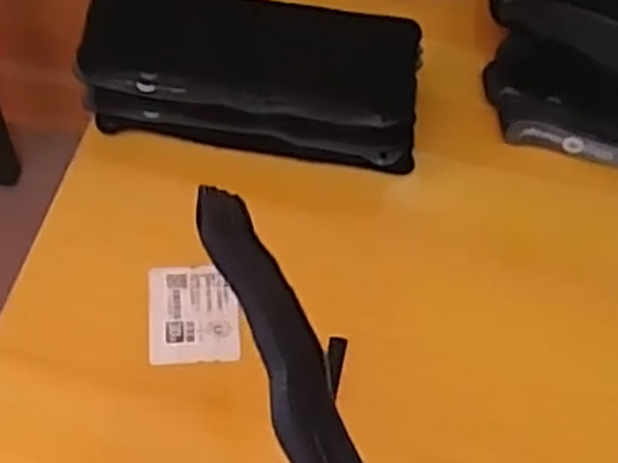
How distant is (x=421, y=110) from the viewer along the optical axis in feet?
1.85

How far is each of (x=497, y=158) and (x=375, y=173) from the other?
83 millimetres

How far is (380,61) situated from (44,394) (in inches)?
10.93

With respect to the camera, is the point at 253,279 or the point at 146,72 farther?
the point at 146,72

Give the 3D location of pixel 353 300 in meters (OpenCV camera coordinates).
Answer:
(0.026, 0.040, 0.490)

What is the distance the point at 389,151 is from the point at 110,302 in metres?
0.19

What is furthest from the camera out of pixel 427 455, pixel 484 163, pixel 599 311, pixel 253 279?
pixel 484 163

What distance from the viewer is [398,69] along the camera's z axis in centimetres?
52.2

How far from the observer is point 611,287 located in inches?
19.91

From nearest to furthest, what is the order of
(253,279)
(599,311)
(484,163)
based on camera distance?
(253,279)
(599,311)
(484,163)

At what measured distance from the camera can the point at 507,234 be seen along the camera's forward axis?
528 millimetres

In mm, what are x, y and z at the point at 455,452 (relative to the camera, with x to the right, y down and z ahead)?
(76, 116, 445)

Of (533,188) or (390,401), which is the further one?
(533,188)

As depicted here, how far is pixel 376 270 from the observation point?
1.661 feet

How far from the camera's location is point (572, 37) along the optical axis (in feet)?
1.76

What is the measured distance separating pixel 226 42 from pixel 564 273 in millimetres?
247

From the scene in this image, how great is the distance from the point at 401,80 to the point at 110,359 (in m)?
0.24

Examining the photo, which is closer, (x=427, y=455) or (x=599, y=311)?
(x=427, y=455)

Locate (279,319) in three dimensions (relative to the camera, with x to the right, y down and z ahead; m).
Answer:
(-0.011, 0.034, 0.322)

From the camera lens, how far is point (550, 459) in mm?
447

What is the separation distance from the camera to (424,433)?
44.9 centimetres

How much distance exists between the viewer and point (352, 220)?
0.52 meters

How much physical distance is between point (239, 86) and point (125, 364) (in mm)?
185
